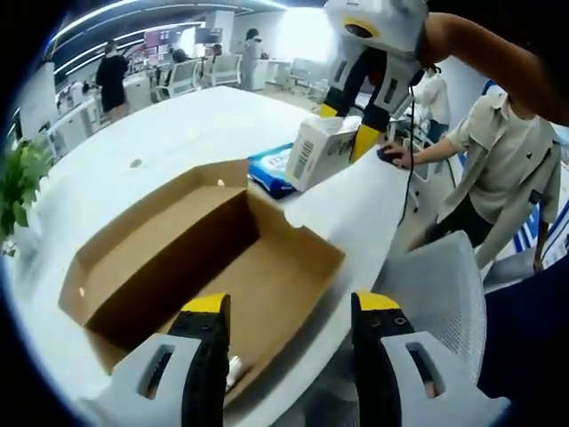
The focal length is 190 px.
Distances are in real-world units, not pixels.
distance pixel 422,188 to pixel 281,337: 255.4 centimeters
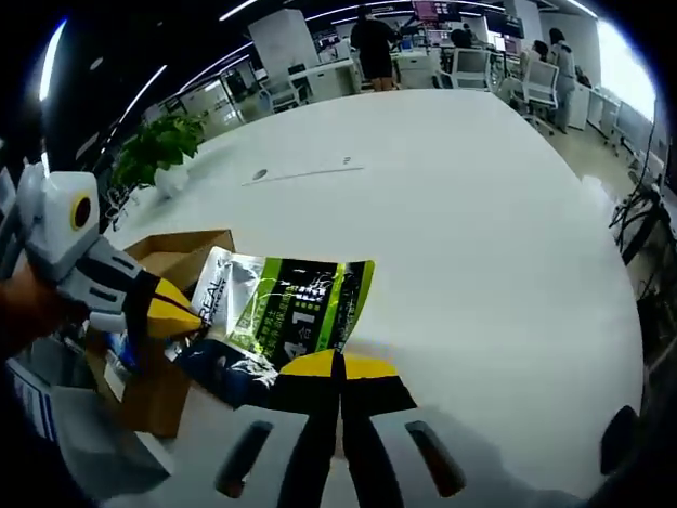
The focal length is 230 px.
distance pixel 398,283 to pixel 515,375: 15.7 centimeters
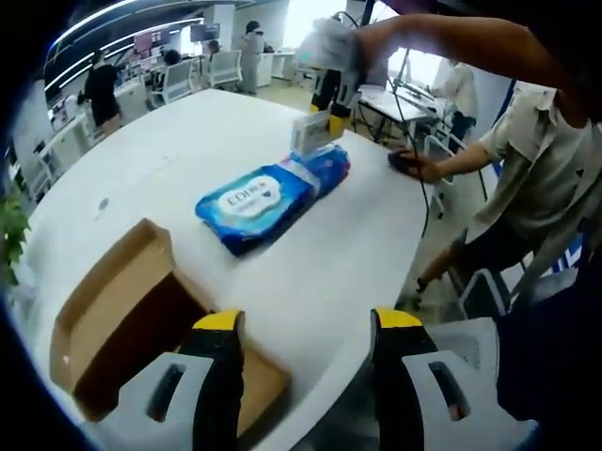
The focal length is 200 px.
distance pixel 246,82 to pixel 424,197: 366.4 centimeters
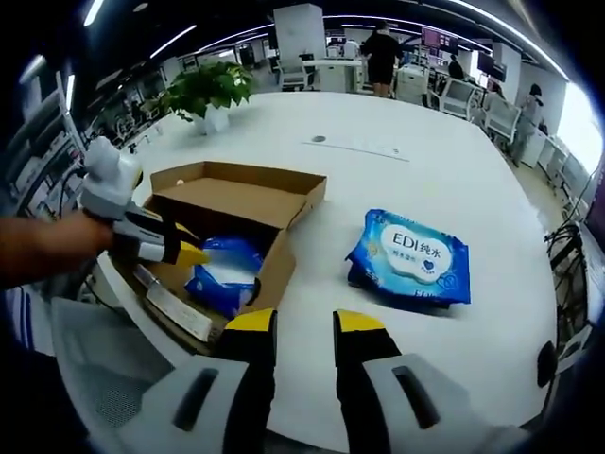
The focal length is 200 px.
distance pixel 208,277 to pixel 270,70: 563.9 centimeters
